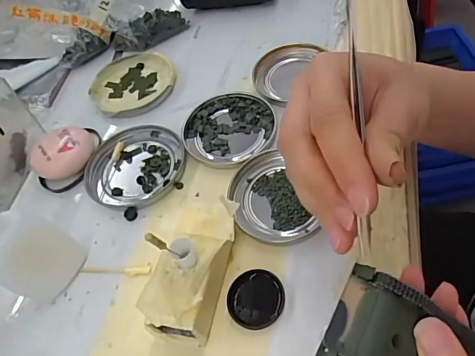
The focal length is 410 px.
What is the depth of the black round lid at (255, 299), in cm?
26.3
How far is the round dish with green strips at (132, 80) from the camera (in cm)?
39.7
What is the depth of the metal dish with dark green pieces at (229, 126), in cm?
35.5
